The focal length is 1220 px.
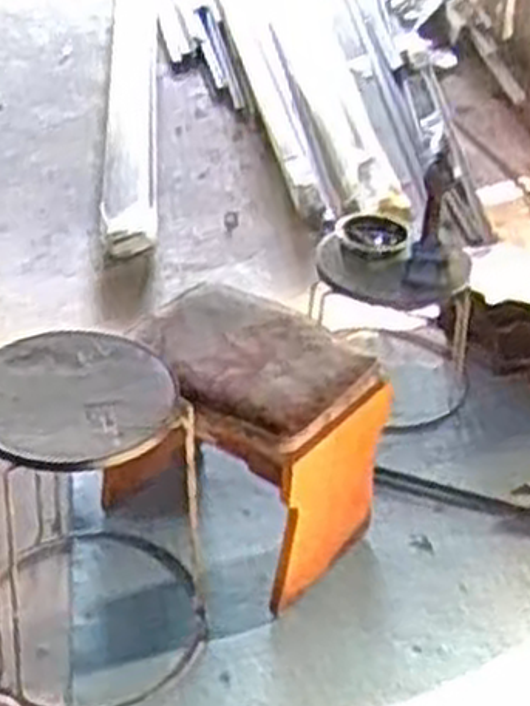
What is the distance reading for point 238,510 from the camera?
2.037m

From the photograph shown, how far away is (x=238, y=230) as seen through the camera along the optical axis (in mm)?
2789

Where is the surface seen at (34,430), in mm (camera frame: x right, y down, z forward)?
(-290, 98, 1526)

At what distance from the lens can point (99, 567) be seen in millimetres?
1927

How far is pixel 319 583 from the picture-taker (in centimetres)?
191.0

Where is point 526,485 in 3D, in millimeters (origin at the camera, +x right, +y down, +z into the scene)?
(440, 225, 2109)

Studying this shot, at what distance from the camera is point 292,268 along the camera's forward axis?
274.0 cm

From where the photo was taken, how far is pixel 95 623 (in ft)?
6.032

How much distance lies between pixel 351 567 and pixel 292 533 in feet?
0.670

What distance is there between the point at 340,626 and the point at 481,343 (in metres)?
0.691

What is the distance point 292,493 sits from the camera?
1.729 m

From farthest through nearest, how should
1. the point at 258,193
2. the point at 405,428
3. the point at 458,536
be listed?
the point at 258,193
the point at 405,428
the point at 458,536

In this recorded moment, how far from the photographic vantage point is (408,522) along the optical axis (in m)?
2.008

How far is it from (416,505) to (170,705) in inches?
21.86

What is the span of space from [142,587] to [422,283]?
0.712 metres

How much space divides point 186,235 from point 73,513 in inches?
38.03

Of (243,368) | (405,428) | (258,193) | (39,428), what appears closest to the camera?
(39,428)

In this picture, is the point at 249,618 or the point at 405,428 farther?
the point at 405,428

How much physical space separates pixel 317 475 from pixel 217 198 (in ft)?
4.218

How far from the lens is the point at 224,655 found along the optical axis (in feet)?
5.886

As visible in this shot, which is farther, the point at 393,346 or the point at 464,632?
the point at 393,346

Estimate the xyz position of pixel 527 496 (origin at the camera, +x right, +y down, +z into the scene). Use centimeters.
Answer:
(43.6, 24.0, 207.7)

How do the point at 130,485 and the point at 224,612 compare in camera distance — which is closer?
the point at 224,612
